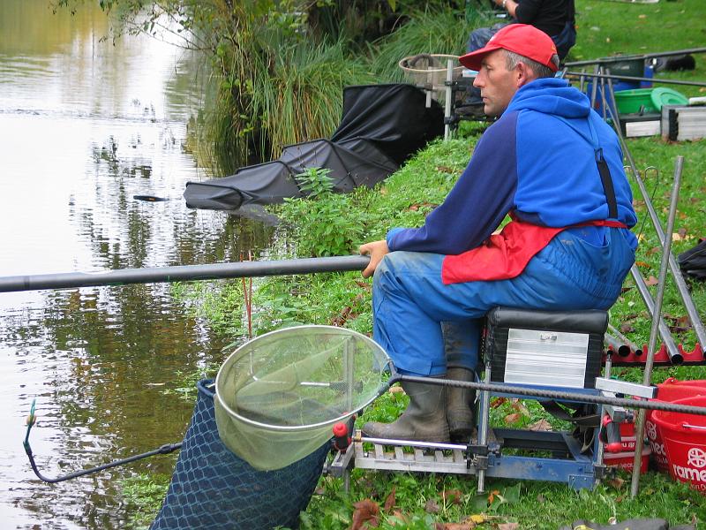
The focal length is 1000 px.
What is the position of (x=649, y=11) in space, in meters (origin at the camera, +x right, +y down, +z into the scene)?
(6.97, -5.96, 23.52)

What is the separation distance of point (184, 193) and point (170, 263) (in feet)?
9.58

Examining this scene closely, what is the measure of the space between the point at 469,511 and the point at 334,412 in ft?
2.37

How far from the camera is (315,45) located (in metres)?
15.5

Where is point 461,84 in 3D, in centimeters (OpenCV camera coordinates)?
(127, -212, 1174)

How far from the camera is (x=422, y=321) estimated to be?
3791 millimetres

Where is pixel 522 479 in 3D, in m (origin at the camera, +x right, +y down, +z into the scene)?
(0.67, 0.84, 3.94)

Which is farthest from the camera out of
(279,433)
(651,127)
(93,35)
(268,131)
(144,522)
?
(93,35)

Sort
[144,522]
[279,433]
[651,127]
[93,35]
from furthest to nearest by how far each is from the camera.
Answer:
1. [93,35]
2. [651,127]
3. [144,522]
4. [279,433]

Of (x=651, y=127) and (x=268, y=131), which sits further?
(x=268, y=131)

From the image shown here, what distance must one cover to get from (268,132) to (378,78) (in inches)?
80.0

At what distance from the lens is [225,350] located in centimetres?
637

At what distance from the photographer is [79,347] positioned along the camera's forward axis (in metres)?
6.42

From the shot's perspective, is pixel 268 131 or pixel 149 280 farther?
pixel 268 131

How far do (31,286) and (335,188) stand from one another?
7.48 m

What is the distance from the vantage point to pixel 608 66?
12.0 m

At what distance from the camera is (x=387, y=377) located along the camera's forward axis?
12.6ft

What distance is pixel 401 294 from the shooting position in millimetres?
3791

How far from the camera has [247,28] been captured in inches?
552

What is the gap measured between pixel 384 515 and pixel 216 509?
64 centimetres

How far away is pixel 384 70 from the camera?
50.1ft

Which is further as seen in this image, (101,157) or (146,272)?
(101,157)

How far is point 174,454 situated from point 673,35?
1711 centimetres
